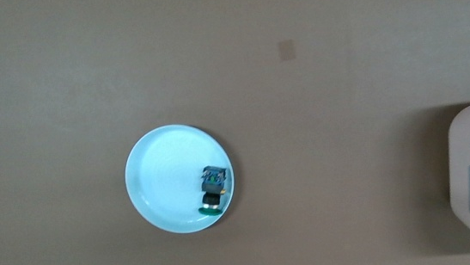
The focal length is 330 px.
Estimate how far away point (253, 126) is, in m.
0.549
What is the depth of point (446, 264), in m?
0.575
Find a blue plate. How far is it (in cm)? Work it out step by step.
Location: (167, 161)
Edge pixels: (179, 125), (179, 232)
Size in pixels = 232 - 125 = 107 px
Physical size ≈ 18.4 cm
Depth = focal length * physical size / size in pixels = 330 * 18.4 / 107 = 56.7 cm
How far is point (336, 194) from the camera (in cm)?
56.3
